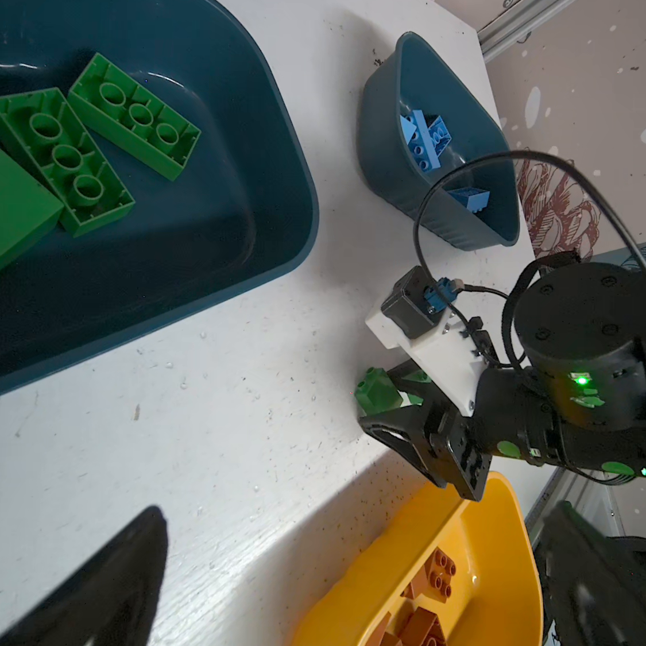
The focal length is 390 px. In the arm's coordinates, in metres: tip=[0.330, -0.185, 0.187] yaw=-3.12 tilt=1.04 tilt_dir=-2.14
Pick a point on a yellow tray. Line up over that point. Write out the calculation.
Yellow tray: pixel (489, 617)
Going straight down, the gripper lands at: (134, 481)
Error right in the picture: about 0.332 m
Error up in the picture: about -0.133 m
Picture right, in the arm's axes = (cos(yaw), sin(yaw)) = (cos(-3.12), sin(-3.12)) = (-1.000, -0.022)
Picture up, in the arm's axes = (-sin(yaw), cos(yaw)) = (0.022, -1.000)
Move = error right * picture right + error up * picture up = 0.332 * (-1.000, -0.022) + (-0.133) * (0.022, -1.000) = (-0.335, 0.126) m
Target = tip + move = (0.330, -0.185) + (-0.335, 0.126) = (-0.005, -0.059) m
Distance to move = sqrt((-0.335)^2 + 0.126^2) = 0.358 m
Already lined up (within 0.02 m)? 0.358 >= 0.02, so no
